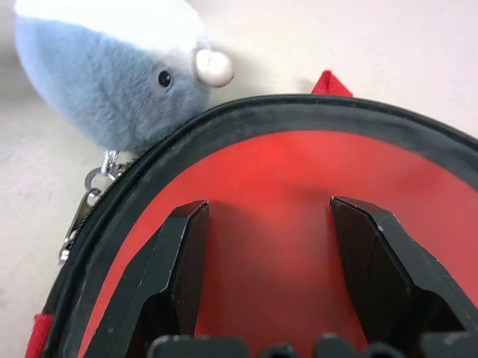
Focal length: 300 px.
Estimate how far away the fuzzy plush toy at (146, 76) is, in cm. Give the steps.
Real span ≈ 7.3 cm
Edges: (28, 76), (233, 76)
Span in pixels = 233 - 28 = 205 px
Depth = focal length · real span / span in pixels = 300 · 7.3 / 205 = 10.7 cm
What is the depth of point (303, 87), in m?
0.15
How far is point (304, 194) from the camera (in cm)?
11.5
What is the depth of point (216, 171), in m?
0.12
